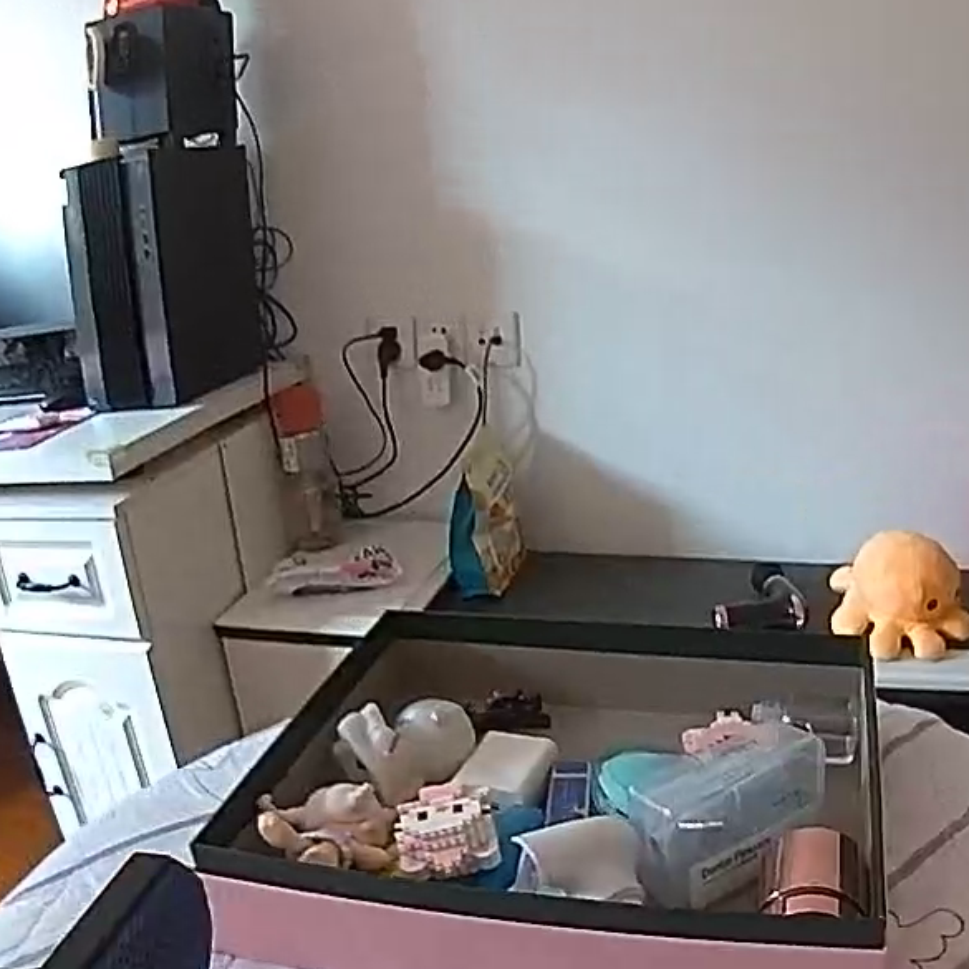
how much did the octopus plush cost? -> I can't tell what the octopus cost from a photo.
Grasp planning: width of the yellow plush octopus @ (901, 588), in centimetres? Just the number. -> 17.0
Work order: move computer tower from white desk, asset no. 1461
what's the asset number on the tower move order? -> The asset number is 1461.
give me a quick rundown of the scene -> A shallow open box full of small toys and containers sits on a bed with pale patterned bedding. Behind it are a dark shelf with an orange octopus plush and a bag, and some plugged-in cables on the wall. A black computer tower stands on the white desk at left.
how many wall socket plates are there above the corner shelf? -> There are three socket plates on the wall.
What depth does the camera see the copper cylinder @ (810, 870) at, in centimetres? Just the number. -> 37.9
